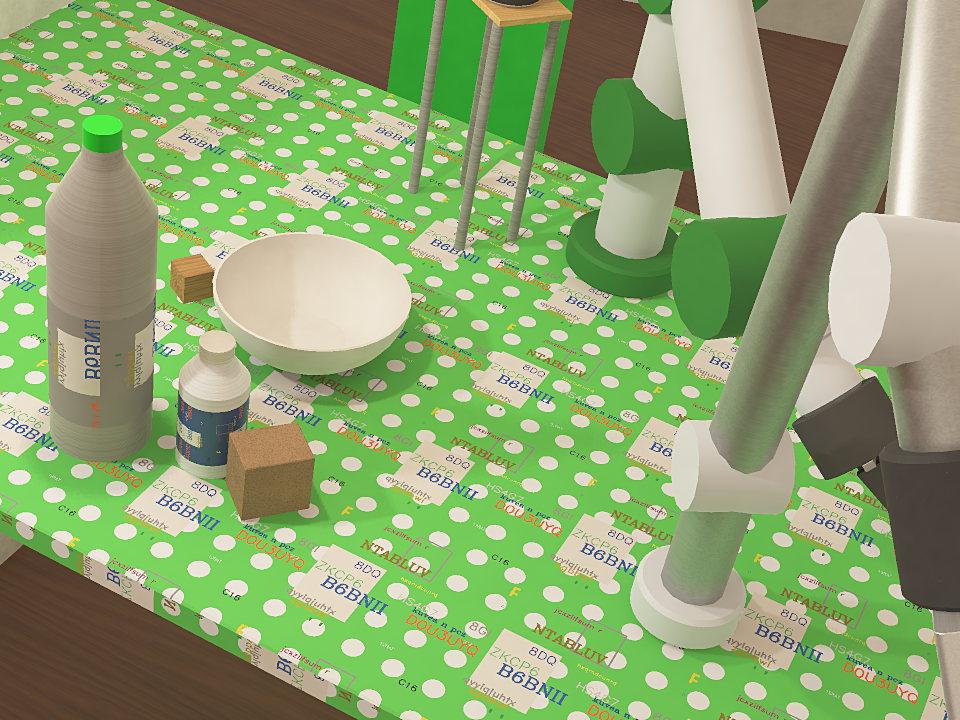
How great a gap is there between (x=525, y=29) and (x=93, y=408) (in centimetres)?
172.6

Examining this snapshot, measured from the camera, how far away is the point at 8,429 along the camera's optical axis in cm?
137.6

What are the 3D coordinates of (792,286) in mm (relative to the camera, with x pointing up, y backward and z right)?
(50, -1077, 214)

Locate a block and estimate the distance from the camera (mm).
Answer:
(191, 278), 1536 mm

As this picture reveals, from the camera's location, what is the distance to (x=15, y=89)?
1.813 meters

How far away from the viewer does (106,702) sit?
223.1 cm

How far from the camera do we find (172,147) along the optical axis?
176.8 centimetres

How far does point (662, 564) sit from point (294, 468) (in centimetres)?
31.9

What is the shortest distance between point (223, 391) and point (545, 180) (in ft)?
2.108

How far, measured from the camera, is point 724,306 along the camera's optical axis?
124.1cm

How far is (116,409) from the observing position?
1329 mm

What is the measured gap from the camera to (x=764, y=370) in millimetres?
1127

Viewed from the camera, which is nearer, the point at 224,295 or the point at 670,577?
the point at 670,577

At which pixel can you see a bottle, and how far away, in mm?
[101, 300], 1253 mm

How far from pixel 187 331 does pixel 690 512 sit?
1.793 feet

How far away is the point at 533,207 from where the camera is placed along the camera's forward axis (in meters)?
1.786

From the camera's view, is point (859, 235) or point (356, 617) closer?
point (859, 235)

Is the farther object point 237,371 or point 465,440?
point 465,440

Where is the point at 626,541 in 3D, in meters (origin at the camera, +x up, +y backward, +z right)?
(-0.160, -1.385, 0.129)
